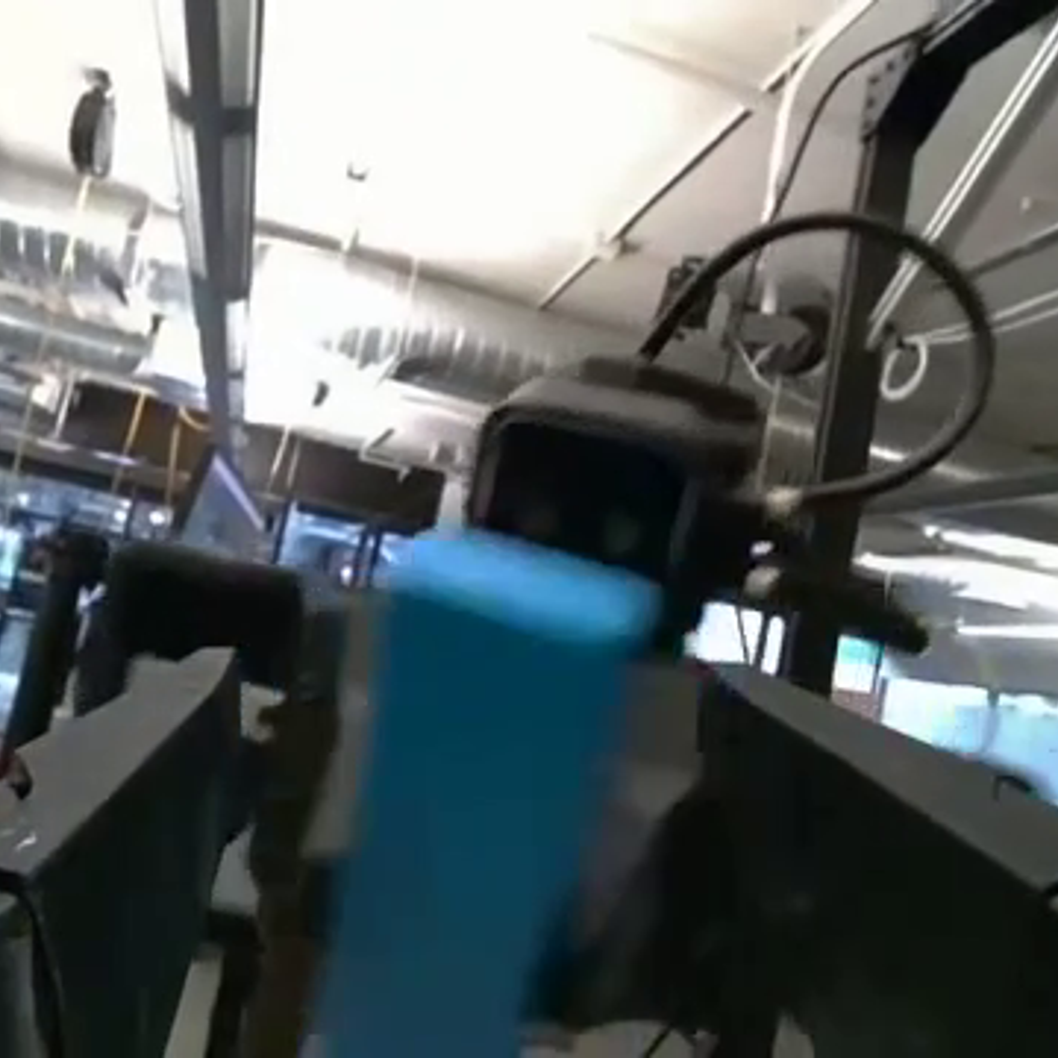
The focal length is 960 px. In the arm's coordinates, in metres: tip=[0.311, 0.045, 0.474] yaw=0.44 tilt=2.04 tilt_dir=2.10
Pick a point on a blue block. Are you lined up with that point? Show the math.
Blue block: pixel (512, 627)
Going straight down, the gripper lands at: (445, 962)
Offset right in the image: about 0.000 m
Offset up in the image: about -0.017 m, ignoring height (the point only appears above the landing spot because of the viewpoint)
Image right, in the arm's axes = (cos(yaw), sin(yaw)) = (cos(0.44), sin(0.44)) = (0.905, 0.426)
Image up, in the arm's axes = (-sin(yaw), cos(yaw)) = (-0.426, 0.905)
Move = offset right * image right + offset up * image up = 0.000 * (0.905, 0.426) + (-0.017) * (-0.426, 0.905) = (0.007, -0.015) m
Target = tip + move = (0.311, 0.045) + (0.007, -0.015) = (0.318, 0.030) m
Distance to move = sqrt(0.007^2 + (-0.015)^2) = 0.017 m
Lined up (within 0.02 m)? 0.017 < 0.02, so yes
